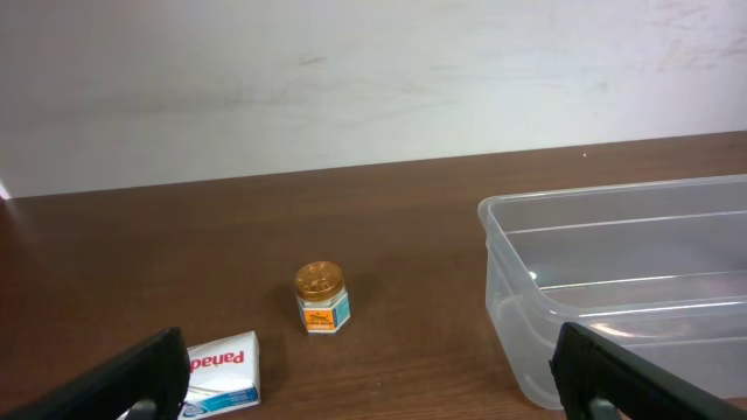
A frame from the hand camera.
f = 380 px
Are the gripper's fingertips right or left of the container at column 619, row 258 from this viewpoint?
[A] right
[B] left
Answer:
B
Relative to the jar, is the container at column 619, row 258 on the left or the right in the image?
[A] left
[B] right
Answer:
B
